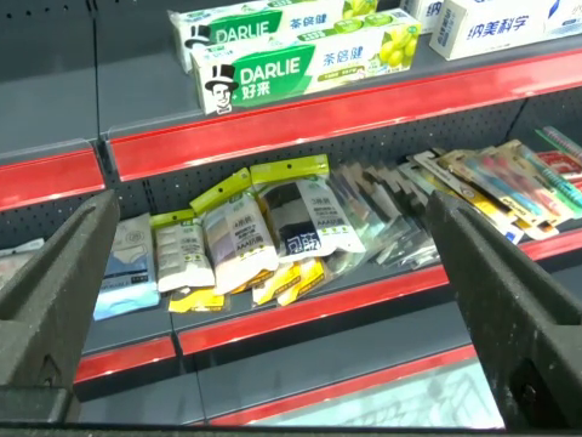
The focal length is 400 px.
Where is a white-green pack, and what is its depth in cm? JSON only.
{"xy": [254, 73], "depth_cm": 36.3}
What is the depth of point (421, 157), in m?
0.838
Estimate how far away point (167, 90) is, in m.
0.417
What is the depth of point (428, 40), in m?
0.458
